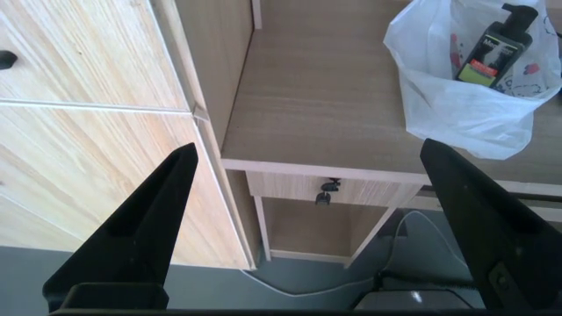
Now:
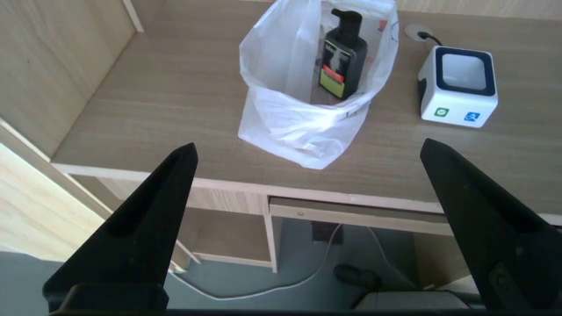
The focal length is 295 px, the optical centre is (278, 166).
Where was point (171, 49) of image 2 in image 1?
[296, 46]
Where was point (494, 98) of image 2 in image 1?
out of view
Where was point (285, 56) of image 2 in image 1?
[423, 52]
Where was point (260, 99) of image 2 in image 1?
[450, 92]
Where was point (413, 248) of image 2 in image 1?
hidden
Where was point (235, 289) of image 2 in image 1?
[309, 285]
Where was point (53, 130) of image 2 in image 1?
[222, 126]
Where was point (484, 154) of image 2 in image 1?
out of view
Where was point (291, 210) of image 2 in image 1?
[434, 202]
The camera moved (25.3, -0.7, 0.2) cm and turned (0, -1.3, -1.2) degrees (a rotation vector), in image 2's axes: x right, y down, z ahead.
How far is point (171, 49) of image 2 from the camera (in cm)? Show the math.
Same point in image 1: (296, 46)
Lens distortion: small
Without the rotation = (296, 46) rotated by (0, 1.3, 1.2) degrees = (305, 46)
Disparity in x = 305 - 171 = 134 px
Pixels from centre = 305 - 278 = 27 px
Depth = (focal length * move right - pixels from centre * move ahead) / disparity = (295 * 25.3 - 27 * 0.2) / 134 = (7463.5 - 5.4) / 134 = 7458.1 / 134 = 55.7 cm
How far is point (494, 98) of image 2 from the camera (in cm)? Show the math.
Same point in image 1: out of view, so can't triangulate
Depth by eye ~ 40.8 cm
